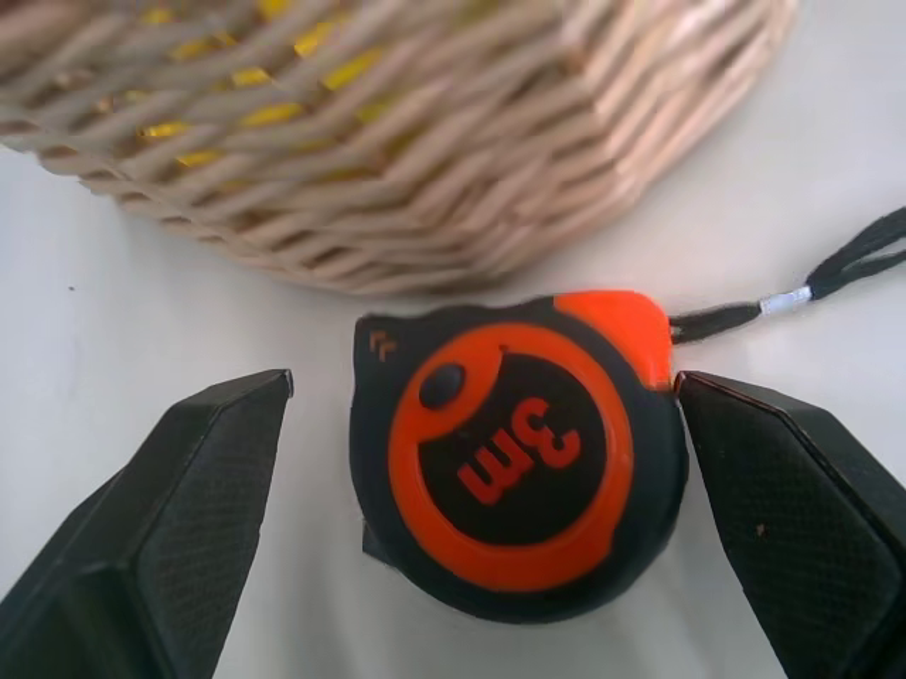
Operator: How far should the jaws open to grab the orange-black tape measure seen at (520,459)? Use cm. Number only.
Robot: 5.9
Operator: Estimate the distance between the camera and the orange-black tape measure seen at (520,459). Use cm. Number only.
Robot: 9.2
